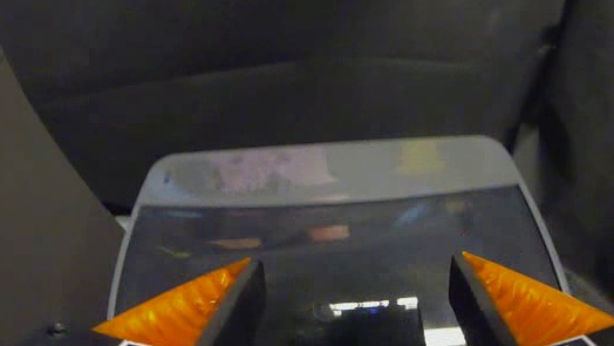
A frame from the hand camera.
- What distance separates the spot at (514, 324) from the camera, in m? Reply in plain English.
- Relative to the camera, the spot at (514, 324) sits at a depth of 0.095 m.
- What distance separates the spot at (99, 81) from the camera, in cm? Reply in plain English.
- The spot at (99, 81) is at a depth of 67.4 cm.
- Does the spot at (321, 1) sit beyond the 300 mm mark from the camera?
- Yep.
